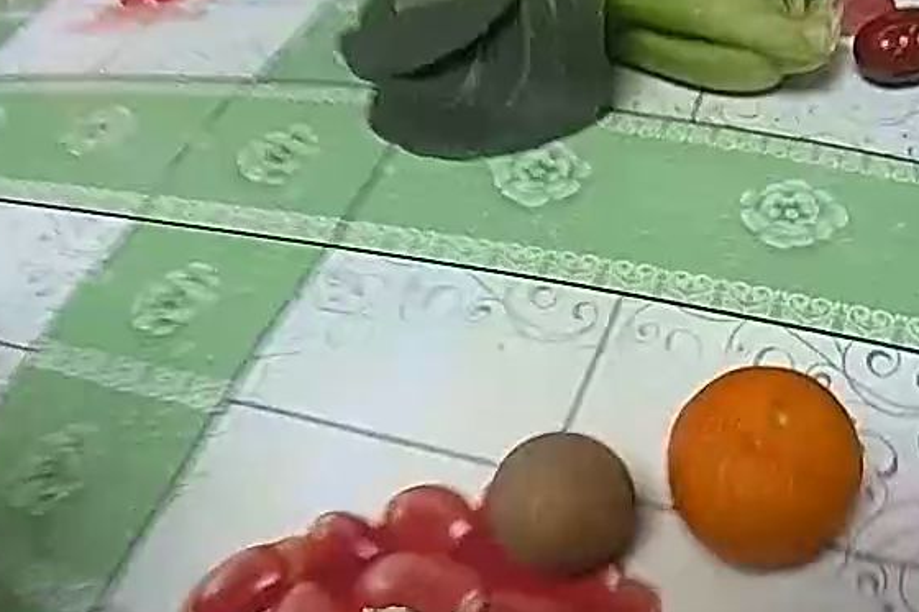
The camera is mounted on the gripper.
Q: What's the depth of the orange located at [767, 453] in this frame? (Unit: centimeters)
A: 14.1
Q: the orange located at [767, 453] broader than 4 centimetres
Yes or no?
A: no
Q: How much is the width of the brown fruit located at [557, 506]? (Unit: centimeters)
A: 2.3
